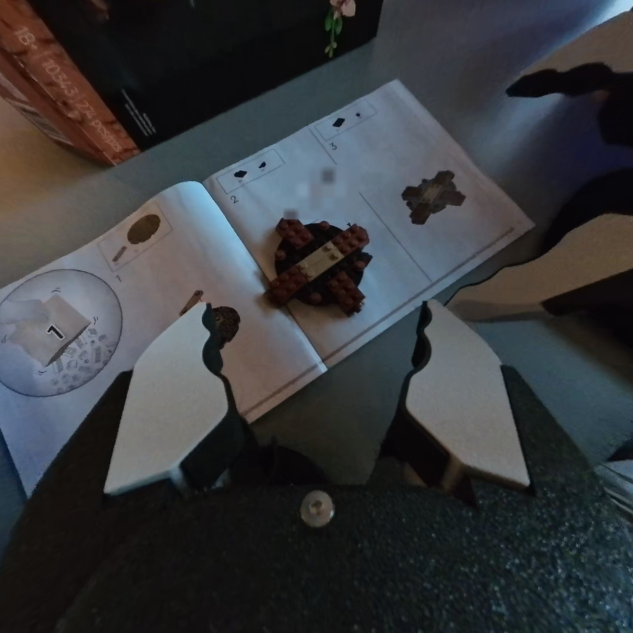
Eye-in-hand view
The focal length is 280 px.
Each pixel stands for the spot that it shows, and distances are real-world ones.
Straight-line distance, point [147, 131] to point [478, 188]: 26.6 cm.
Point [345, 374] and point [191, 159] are 21.0 cm apart.
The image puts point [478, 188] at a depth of 22.6 cm.
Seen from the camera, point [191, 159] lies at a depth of 22.5 cm.
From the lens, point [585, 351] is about 19.8 cm away.
